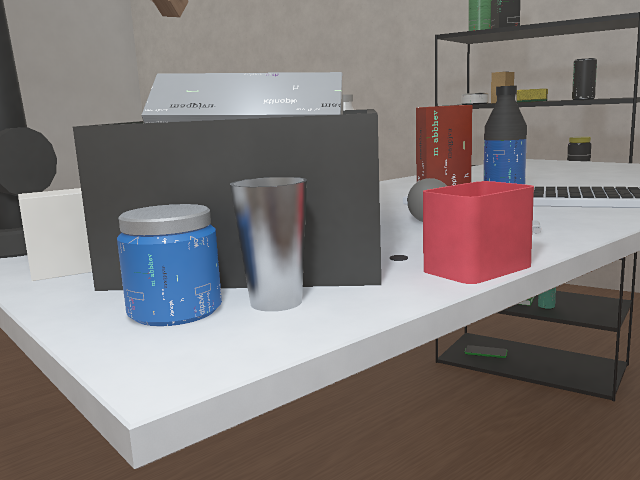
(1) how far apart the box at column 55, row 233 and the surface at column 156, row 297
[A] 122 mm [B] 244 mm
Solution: B
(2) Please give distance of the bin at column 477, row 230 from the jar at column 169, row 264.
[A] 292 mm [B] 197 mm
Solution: A
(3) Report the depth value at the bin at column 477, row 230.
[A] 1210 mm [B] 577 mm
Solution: B
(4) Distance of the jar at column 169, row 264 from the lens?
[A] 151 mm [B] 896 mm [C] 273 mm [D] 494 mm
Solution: D
